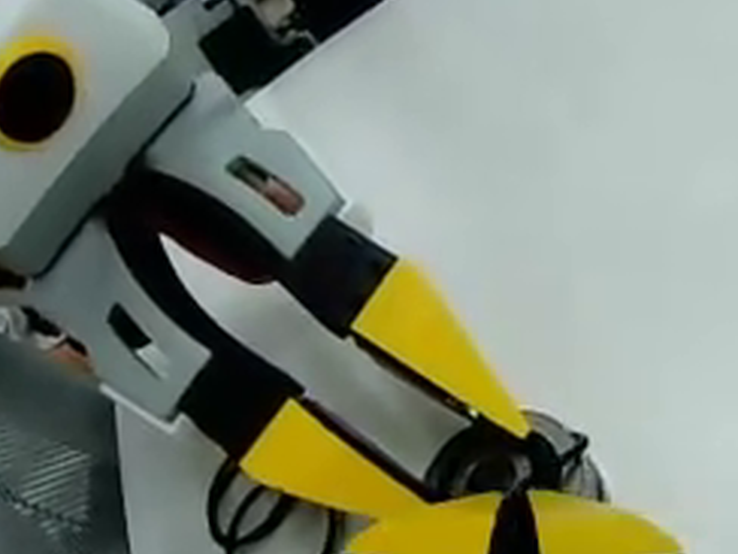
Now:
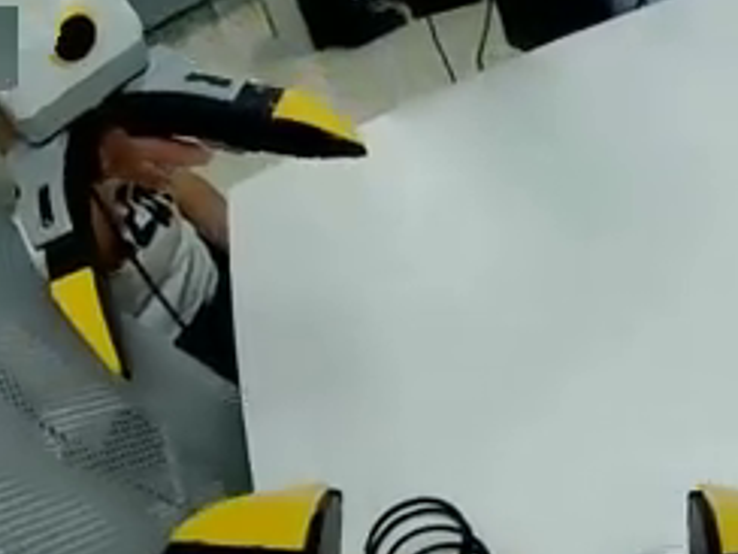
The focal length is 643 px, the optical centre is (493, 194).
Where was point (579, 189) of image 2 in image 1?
[423, 96]
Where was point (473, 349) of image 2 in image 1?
hidden
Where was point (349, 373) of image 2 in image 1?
hidden
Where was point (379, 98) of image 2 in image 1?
hidden
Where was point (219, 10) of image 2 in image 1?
hidden
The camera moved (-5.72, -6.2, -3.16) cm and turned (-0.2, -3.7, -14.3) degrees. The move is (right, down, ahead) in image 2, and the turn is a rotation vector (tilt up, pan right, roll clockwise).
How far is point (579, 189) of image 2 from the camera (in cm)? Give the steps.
Same point in image 1: (423, 96)
Lens distortion: small
Corrected for the turn = (423, 96) rotated by (0.2, 3.7, 14.3) degrees = (491, 85)
Disparity in y = 85 − 189 = -104 px
Pixels from centre = 85 − 194 = -109 px
Depth = (focal length × move down − pixels from centre × move ahead) ÷ disparity = (643 × (-6.2) − (-109) × (-3.16)) ÷ (-104) = (-3986.6 − 344.44) ÷ (-104) = -4331.04 ÷ (-104) = 41.6 cm
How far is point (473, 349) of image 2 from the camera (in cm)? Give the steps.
Same point in image 1: hidden, so can't triangulate
Depth by eye ≈ 31.6 cm
